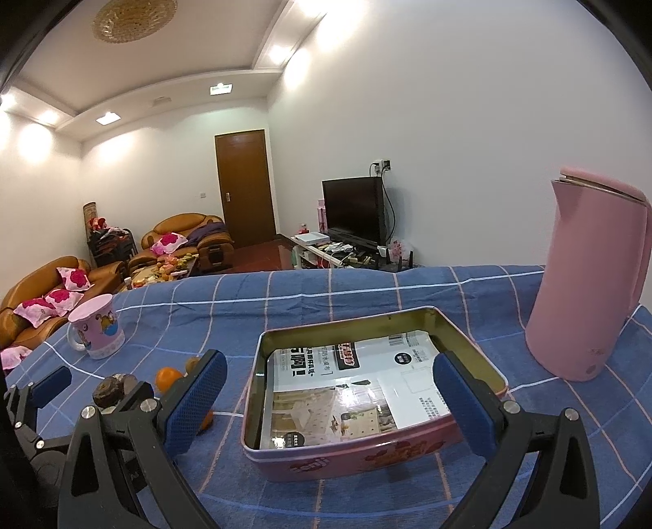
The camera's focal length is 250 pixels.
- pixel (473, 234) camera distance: 107.6 cm
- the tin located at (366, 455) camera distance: 13.4 cm
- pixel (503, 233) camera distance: 91.4 cm
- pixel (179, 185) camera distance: 341.7 cm
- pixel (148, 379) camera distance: 23.8 cm
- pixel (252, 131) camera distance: 369.4 cm
